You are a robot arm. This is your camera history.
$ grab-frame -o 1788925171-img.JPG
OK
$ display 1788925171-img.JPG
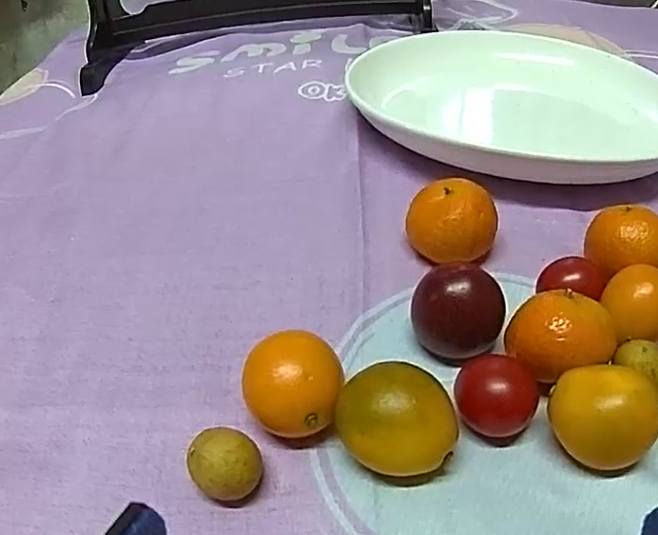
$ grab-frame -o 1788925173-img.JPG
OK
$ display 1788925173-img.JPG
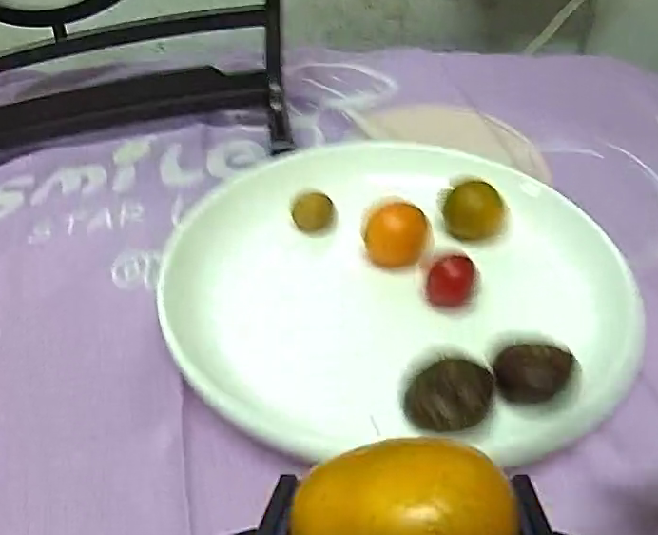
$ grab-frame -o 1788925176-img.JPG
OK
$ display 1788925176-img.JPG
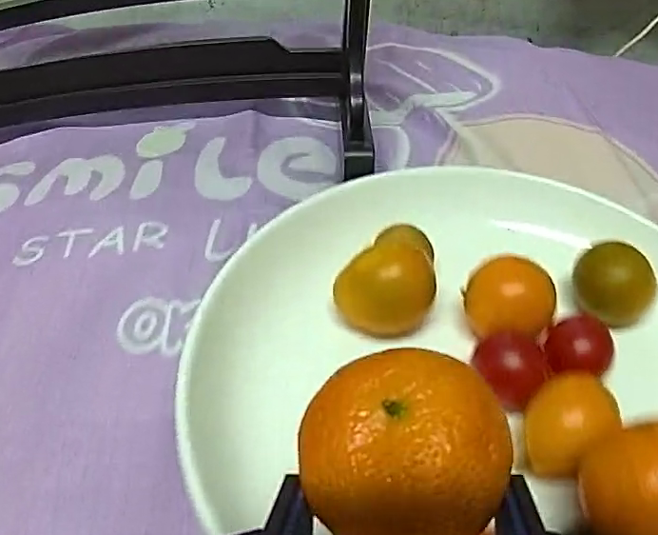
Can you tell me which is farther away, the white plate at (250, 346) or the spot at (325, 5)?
spot at (325, 5)

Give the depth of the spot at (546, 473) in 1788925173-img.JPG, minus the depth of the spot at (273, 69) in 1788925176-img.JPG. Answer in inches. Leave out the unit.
-4.3

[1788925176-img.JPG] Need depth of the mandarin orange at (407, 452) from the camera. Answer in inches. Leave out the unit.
3.9

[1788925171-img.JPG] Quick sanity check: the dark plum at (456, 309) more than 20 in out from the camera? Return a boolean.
false

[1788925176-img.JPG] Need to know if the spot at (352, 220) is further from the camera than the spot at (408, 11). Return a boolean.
false

